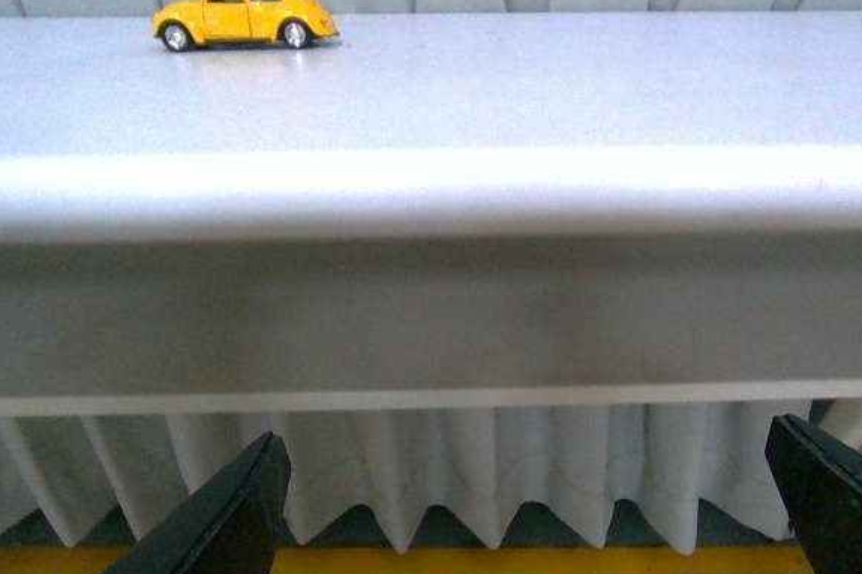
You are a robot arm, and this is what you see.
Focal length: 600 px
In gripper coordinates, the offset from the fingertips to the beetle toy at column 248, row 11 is 0.14 m left, 0.04 m up and 0.34 m forward.
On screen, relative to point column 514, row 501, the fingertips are higher.
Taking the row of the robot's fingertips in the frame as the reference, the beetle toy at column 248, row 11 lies above it.
